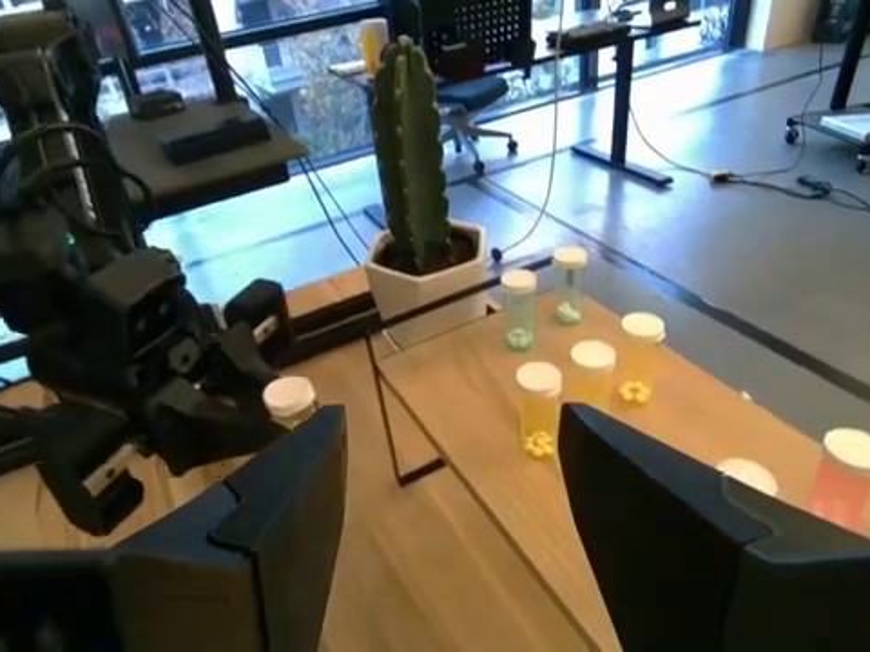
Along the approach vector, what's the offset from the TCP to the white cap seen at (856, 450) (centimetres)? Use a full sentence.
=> The axial distance from the jaws to the white cap seen at (856, 450) is 14.1 centimetres.
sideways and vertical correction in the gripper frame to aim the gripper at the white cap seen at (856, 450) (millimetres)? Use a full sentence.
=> The in-plane displacement from the gripper axis to the white cap seen at (856, 450) amounts to 202 millimetres right and 96 millimetres down.
